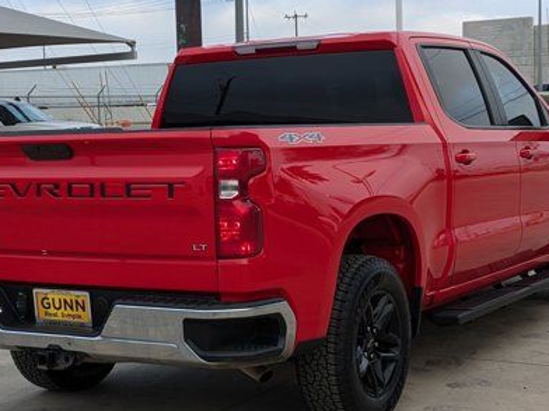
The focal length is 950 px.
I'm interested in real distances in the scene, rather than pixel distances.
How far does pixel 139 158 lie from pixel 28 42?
21.8 meters

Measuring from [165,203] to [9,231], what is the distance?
0.91m

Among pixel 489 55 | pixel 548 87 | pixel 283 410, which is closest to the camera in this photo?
pixel 283 410

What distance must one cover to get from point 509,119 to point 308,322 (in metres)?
2.81

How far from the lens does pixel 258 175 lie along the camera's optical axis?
388 centimetres

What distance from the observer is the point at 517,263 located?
6.30 meters

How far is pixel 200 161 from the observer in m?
3.86

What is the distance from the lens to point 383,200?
15.1 feet

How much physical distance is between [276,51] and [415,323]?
1.79m

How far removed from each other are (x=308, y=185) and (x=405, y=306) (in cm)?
107

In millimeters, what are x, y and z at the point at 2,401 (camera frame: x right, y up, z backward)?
(-1555, -1124, -5307)

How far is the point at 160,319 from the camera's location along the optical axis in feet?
12.7

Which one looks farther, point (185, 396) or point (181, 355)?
point (185, 396)

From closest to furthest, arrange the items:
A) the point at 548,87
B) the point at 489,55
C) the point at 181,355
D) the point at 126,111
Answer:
1. the point at 181,355
2. the point at 489,55
3. the point at 126,111
4. the point at 548,87

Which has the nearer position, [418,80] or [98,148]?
[98,148]

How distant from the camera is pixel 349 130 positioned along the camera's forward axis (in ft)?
14.7

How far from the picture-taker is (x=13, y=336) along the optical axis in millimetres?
4271

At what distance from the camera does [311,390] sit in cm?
443

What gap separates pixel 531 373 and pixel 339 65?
2.11 metres

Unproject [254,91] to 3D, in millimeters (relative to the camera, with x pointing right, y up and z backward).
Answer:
(-122, 680, -5690)

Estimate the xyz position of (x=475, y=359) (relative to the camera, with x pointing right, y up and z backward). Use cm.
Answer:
(124, -96, -594)

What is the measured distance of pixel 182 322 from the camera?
3851 millimetres

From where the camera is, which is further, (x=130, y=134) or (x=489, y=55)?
(x=489, y=55)
